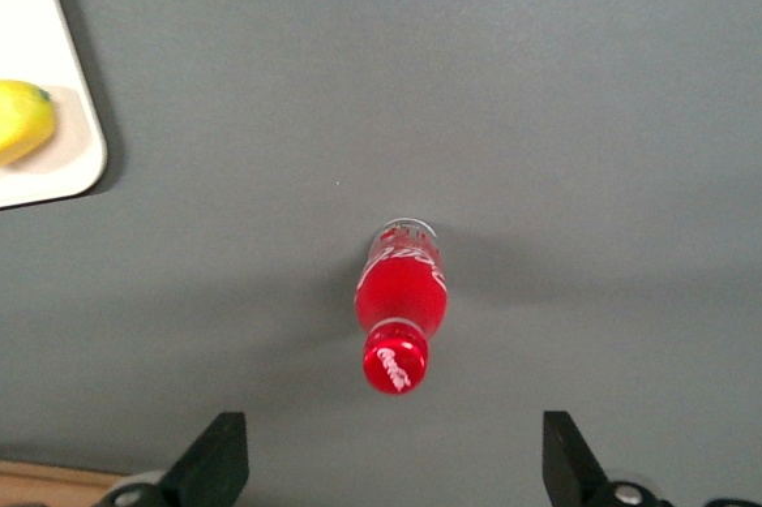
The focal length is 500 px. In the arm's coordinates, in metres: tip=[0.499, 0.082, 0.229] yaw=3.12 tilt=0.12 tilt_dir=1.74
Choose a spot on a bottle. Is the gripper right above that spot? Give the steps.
Bottle: pixel (402, 287)
Going straight down, the gripper lands at: (393, 354)
Offset right in the image ≈ 0.003 m
Offset up in the image ≈ 0.010 m
Image right, in the arm's axes = (cos(yaw), sin(yaw)) = (cos(3.12), sin(3.12)) = (-1.000, 0.022)
Image up, in the arm's axes = (-sin(yaw), cos(yaw)) = (-0.022, -1.000)
Move = offset right * image right + offset up * image up = 0.003 * (-1.000, 0.022) + 0.010 * (-0.022, -1.000) = (-0.003, -0.010) m
New position = tip + move = (0.499, 0.082) + (-0.003, -0.010) = (0.496, 0.072) m
Distance to move = sqrt((-0.003)^2 + (-0.010)^2) = 0.010 m
Lined up (within 0.02 m)? 0.010 < 0.02, so yes
